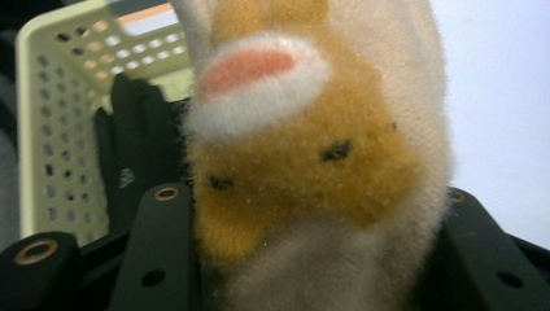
nearer to lens (point (86,31) / point (42,198)) = point (42,198)
depth at the black glove at (136,143) (cm) = 21.9
line length the black glove at (136,143) to point (132,12) (cm) = 15.7
viewer distance to point (129,42) (cm) = 22.9
Euclidean distance point (33,204) to point (56,91) (cm) = 9.1
